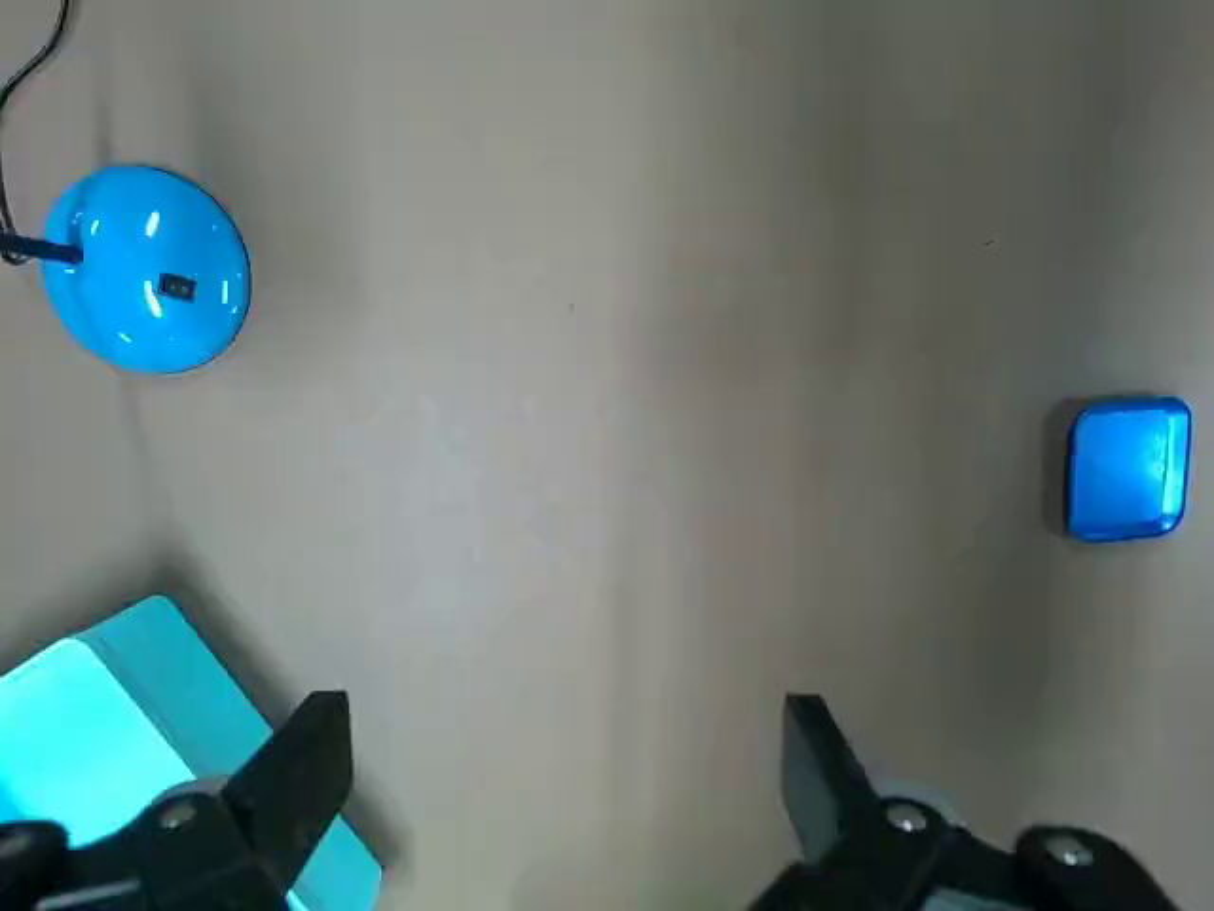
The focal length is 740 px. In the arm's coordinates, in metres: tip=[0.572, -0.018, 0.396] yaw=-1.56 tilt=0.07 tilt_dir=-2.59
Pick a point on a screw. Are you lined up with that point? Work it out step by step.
Screw: at (1065, 849)
Going straight down, the gripper lands at: (589, 434)
Offset right in the picture ≈ 0.062 m
Offset up in the picture ≈ 0.015 m (measured parallel to the ground, though from here the point appears below the landing spot)
Picture right, in the arm's axes = (cos(yaw), sin(yaw)) = (cos(-1.56), sin(-1.56)) = (0.011, -1.000)
Picture up, in the arm's axes = (-sin(yaw), cos(yaw)) = (1.000, 0.011)
Move = offset right · picture right + offset up · picture up = 0.062 · (0.011, -1.000) + 0.015 · (1.000, 0.011) = (0.016, -0.062) m
Target = tip + move = (0.572, -0.018) + (0.016, -0.062) = (0.588, -0.080) m
Length of the move = √(0.016² + (-0.062)²) = 0.064 m
Lined up (within 0.02 m)? 0.064 ≥ 0.02, so no
